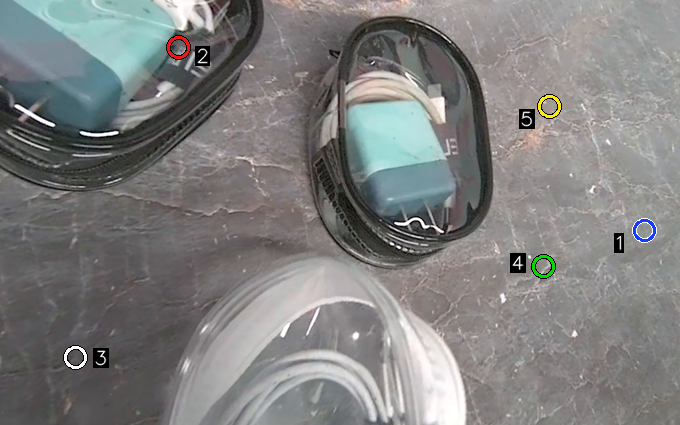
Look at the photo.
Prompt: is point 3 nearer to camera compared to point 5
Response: Yes

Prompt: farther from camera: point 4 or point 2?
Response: Point 4

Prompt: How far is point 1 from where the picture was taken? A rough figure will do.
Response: 33 cm

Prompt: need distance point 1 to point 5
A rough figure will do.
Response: 11 cm

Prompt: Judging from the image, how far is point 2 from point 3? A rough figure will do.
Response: 10 cm

